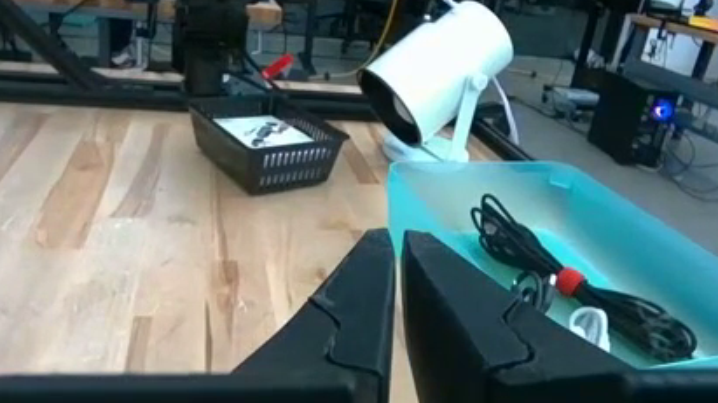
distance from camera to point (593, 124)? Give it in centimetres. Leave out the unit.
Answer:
353.9
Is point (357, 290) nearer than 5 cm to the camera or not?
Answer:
No
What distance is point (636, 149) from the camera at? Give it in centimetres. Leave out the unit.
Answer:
327.0
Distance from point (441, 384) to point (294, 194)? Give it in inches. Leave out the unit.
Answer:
18.3
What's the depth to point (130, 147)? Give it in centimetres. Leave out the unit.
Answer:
58.9
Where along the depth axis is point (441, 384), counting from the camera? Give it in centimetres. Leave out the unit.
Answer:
8.3
